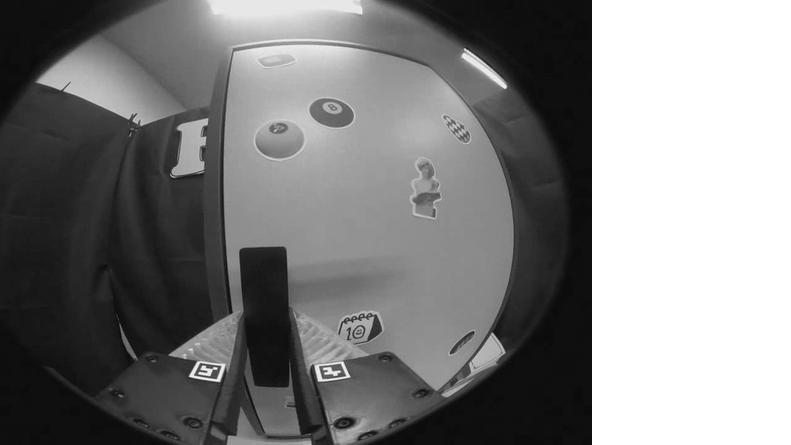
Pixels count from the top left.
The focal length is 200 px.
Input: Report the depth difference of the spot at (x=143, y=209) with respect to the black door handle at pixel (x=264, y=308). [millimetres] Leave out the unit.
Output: 507
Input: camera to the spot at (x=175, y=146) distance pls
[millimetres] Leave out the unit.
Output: 678
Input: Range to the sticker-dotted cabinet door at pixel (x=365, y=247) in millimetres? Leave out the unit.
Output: 151
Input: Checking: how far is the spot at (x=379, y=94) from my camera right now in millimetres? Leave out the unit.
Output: 163
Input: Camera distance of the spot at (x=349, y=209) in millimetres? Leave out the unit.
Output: 154
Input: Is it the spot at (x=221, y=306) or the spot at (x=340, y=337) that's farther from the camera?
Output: spot at (x=221, y=306)
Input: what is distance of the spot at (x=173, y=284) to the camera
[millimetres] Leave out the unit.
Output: 591
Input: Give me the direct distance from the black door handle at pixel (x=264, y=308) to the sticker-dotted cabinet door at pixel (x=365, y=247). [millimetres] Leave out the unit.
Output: 94
